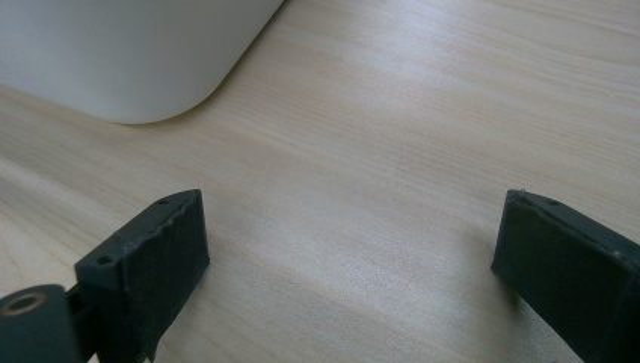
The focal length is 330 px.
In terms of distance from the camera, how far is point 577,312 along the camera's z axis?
64 mm

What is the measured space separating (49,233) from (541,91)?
0.639 ft

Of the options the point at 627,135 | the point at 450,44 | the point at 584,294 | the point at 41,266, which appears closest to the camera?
the point at 584,294

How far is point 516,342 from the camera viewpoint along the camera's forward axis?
9.3 centimetres

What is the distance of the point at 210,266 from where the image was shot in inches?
4.10

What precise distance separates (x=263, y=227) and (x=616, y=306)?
0.089m

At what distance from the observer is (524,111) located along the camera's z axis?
13.3 centimetres

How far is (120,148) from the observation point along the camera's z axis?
0.413 feet

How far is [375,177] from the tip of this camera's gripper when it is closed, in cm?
1.5

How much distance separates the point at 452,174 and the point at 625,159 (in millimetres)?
66

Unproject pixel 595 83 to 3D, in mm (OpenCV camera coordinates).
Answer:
(118, -42, 139)

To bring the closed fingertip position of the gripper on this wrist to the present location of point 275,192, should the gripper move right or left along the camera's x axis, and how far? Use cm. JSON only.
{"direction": "left", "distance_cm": 2.4}

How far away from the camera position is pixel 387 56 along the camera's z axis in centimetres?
14.8

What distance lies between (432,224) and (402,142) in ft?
0.111

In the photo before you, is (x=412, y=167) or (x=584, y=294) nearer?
(x=584, y=294)

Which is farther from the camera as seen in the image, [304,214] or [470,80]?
[470,80]

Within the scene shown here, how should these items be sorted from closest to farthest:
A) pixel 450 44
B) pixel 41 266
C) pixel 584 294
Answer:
pixel 584 294 < pixel 41 266 < pixel 450 44

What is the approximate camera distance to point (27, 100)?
0.451 feet

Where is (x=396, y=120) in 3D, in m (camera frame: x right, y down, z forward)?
(0.031, -0.024, 0.131)

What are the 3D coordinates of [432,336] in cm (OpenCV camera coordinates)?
(3.2, 4.5, 9.4)

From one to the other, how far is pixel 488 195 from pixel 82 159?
15.0 centimetres

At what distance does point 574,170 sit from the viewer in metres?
0.119

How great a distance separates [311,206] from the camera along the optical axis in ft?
0.375

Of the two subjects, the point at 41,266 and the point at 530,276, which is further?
the point at 41,266

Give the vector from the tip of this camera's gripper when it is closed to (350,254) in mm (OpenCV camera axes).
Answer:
(1, 17, -7)

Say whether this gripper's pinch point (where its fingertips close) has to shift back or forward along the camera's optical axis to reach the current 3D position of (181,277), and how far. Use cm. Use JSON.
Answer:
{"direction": "back", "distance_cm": 3.8}

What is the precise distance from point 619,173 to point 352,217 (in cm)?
9.9
